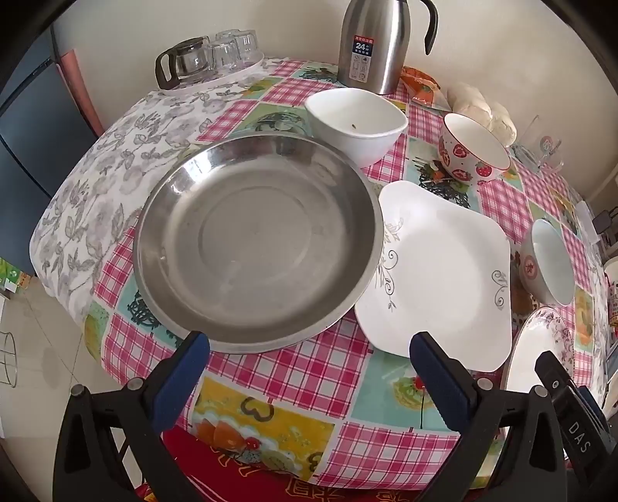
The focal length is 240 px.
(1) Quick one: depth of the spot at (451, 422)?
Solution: Roughly 6.0 centimetres
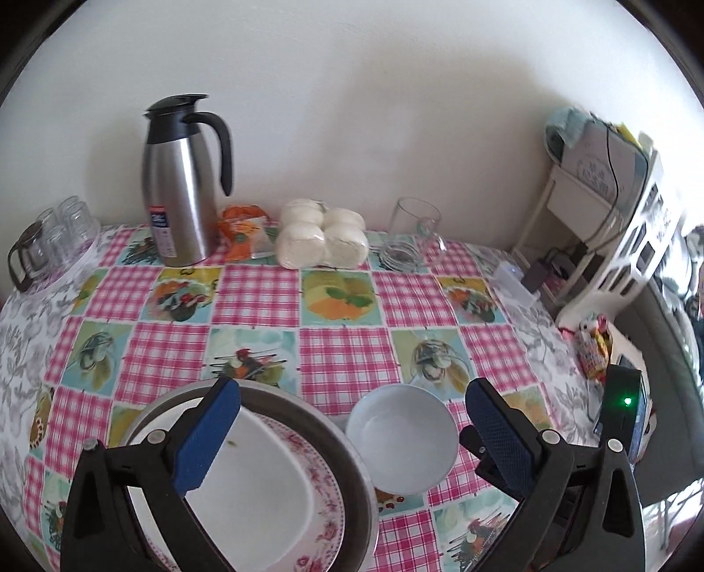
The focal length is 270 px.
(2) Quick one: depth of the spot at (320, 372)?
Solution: Roughly 31.9 centimetres
